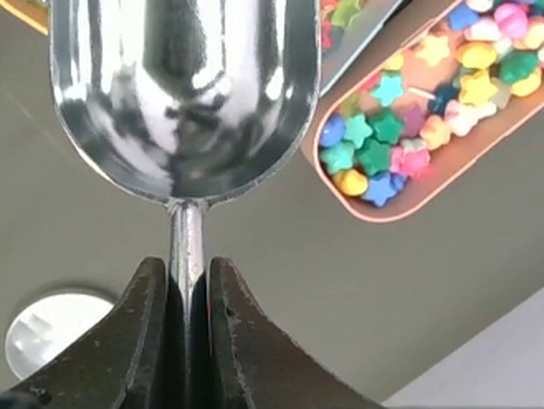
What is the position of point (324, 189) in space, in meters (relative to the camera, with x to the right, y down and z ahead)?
(0.036, -0.011, 0.458)

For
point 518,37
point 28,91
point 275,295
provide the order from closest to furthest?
point 28,91
point 518,37
point 275,295

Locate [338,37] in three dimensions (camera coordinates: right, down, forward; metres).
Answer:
(0.038, -0.098, 0.382)

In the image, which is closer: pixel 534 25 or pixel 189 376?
pixel 189 376

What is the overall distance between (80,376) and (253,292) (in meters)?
0.401

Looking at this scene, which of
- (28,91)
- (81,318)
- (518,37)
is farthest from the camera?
(81,318)

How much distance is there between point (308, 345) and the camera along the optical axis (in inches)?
20.61

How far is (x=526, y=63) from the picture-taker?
41.8 centimetres

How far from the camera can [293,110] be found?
0.121 m

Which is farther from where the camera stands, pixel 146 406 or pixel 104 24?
pixel 104 24

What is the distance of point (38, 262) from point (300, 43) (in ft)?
1.135

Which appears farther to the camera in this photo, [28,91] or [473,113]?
[473,113]

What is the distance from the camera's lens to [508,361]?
0.601 m

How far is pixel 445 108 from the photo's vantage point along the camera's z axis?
43.9 centimetres

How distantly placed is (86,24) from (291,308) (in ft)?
1.348

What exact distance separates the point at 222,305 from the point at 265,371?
27 millimetres

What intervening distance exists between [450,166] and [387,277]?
0.378 ft

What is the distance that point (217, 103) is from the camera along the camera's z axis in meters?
0.113

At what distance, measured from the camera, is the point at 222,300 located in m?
0.118

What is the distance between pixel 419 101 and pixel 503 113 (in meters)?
0.054

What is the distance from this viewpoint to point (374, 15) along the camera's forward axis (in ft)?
1.220

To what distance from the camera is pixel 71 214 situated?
0.409 metres

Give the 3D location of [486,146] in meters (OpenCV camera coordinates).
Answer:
(0.137, -0.037, 0.429)
